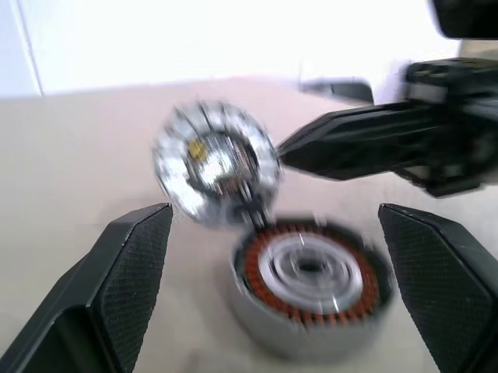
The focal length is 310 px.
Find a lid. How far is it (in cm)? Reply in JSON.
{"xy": [216, 165], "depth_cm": 20.8}
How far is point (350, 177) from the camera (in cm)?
13.8
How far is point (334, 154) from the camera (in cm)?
13.3
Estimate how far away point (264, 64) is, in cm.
90.8
